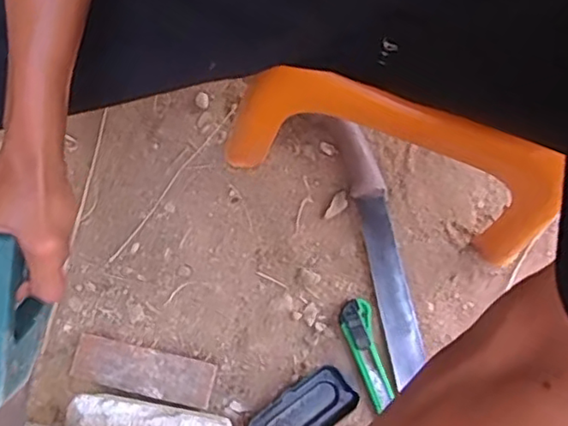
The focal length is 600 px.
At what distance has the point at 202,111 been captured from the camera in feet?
2.203

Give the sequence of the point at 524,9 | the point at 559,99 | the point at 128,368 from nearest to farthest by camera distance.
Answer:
the point at 559,99
the point at 524,9
the point at 128,368

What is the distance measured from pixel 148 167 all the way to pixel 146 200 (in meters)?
0.037

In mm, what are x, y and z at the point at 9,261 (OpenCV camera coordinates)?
(-163, 29, 335)

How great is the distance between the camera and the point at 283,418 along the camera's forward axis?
22.93 inches

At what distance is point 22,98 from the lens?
34.7 centimetres

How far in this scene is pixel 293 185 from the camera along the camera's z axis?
0.654 m

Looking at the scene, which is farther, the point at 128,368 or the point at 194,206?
the point at 194,206

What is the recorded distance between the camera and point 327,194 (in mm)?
652

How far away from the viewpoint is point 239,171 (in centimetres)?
65.7

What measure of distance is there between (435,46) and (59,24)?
0.215 meters

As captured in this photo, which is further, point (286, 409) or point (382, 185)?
point (382, 185)

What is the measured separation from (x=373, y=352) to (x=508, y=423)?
36.4 cm

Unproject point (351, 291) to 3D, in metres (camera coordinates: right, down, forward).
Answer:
(0.066, 0.083, 0.630)

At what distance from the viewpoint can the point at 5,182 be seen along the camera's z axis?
350 mm

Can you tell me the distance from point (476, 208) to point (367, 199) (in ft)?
0.398

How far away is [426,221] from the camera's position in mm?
658

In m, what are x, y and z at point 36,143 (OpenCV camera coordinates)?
(-0.151, -0.041, 0.347)

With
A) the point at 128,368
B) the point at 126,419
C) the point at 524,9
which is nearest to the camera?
the point at 524,9

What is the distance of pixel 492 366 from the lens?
0.850ft

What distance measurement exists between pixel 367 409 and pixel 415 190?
0.236 meters

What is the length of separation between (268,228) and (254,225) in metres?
0.015

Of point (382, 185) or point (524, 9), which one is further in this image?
point (382, 185)
